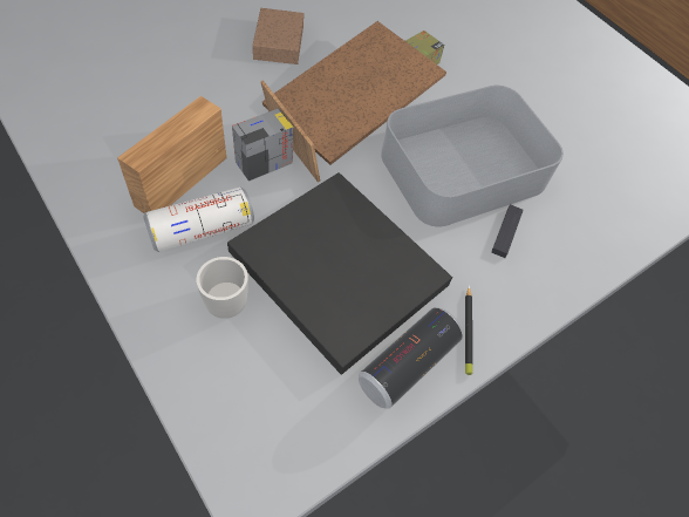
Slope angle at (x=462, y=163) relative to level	0°
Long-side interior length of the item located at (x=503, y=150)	0.225 m
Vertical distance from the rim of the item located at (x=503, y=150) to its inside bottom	0.067 m
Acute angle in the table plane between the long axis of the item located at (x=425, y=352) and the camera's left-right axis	43°
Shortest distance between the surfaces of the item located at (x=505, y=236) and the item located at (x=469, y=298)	0.071 m
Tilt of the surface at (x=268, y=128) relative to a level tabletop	1°
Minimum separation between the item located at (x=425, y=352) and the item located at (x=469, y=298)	0.015 m
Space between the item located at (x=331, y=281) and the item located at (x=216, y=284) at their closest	0.017 m
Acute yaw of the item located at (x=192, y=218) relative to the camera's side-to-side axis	24°
